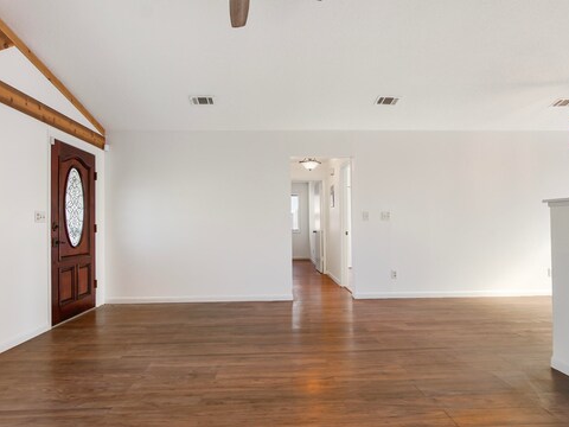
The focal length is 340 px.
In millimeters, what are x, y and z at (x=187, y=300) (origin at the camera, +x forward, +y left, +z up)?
(4842, 1393, -1256)

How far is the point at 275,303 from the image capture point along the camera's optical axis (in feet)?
15.7

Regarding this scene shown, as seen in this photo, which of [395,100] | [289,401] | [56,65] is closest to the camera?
[289,401]

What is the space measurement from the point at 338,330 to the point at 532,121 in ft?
13.5

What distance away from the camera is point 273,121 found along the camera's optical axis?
4.70 m

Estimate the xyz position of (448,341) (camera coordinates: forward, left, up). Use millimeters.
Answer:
(3221, -1569, -1218)

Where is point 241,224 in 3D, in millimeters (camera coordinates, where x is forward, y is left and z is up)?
(4916, 634, -165)

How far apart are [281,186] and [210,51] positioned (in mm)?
2111

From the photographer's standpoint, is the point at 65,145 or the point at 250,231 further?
the point at 250,231

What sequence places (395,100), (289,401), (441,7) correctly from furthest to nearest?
(395,100) → (441,7) → (289,401)

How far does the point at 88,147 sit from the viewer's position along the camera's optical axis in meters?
4.47

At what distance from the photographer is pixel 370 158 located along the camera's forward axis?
4997 mm

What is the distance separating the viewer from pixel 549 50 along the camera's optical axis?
3356mm

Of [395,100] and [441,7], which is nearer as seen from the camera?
[441,7]

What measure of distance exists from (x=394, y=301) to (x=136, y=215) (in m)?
3.88

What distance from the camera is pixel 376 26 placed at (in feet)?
10.1

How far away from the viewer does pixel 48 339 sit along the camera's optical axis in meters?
3.37

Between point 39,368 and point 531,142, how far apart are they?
658 cm

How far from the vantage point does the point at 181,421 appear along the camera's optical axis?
1935 mm

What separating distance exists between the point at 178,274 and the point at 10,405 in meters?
2.74

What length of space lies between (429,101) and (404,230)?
1825mm

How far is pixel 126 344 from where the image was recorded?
125 inches

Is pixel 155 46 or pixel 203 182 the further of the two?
pixel 203 182
